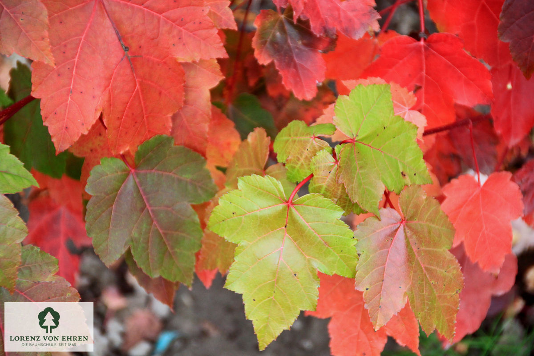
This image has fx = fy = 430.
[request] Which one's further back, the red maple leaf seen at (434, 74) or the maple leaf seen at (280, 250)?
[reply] That's the red maple leaf.
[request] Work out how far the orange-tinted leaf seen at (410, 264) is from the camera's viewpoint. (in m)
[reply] Looks like 0.233 meters.
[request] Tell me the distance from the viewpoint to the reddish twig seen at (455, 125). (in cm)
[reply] Approximately 28.6 centimeters.
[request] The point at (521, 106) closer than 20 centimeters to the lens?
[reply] nope
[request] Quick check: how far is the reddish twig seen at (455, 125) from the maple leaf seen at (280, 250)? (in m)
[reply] That's roughly 0.152 meters.
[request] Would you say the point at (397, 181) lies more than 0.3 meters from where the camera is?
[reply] nope
